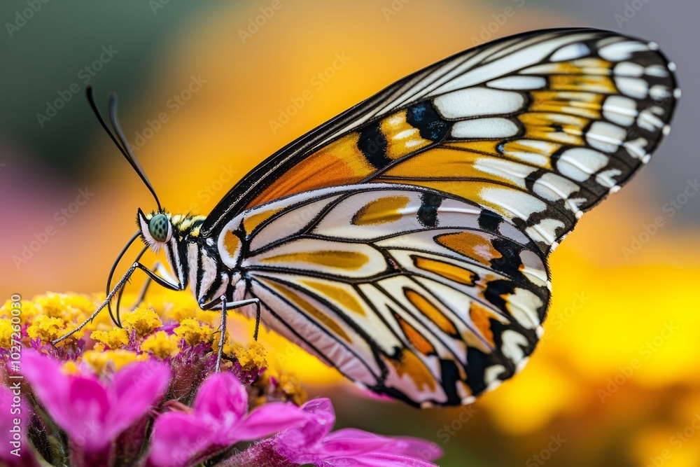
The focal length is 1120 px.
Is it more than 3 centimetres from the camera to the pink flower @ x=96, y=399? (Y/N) Y.
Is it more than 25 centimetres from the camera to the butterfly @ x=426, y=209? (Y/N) N.
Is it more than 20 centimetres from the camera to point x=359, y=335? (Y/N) N.
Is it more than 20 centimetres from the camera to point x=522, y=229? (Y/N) N.
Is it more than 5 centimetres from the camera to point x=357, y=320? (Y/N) Y.
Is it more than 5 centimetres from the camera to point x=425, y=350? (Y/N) Y.
